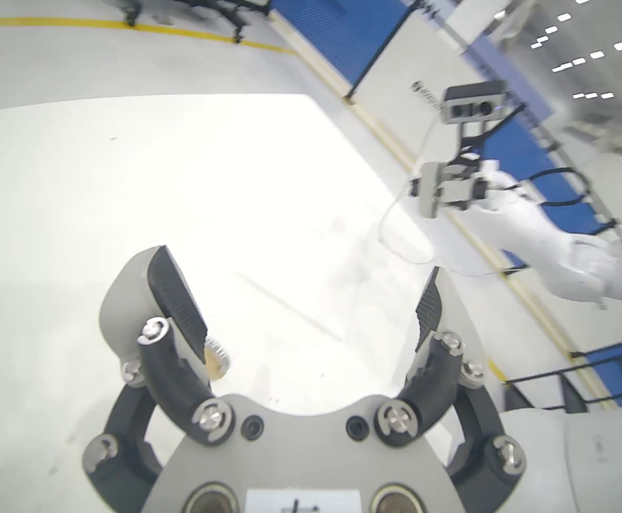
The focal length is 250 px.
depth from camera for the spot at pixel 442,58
242.1 centimetres
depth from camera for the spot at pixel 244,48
220.7 centimetres
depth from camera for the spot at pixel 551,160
243.9 centimetres
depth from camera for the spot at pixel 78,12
129.5 centimetres
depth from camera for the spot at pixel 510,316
287.1 centimetres
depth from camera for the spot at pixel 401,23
242.8 centimetres
